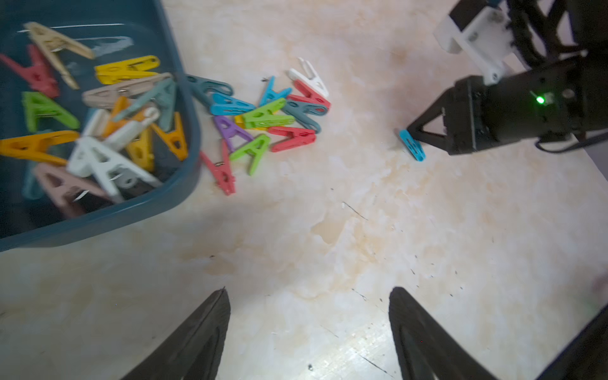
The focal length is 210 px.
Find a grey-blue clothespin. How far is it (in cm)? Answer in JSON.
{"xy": [296, 108], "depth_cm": 25.7}
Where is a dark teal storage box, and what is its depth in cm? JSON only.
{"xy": [93, 24], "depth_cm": 23.3}
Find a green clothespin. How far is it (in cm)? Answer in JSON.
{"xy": [254, 148], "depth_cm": 23.2}
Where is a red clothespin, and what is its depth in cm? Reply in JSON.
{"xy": [220, 170], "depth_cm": 21.1}
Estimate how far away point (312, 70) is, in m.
0.293
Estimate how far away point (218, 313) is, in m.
0.086
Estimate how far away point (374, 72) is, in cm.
34.0
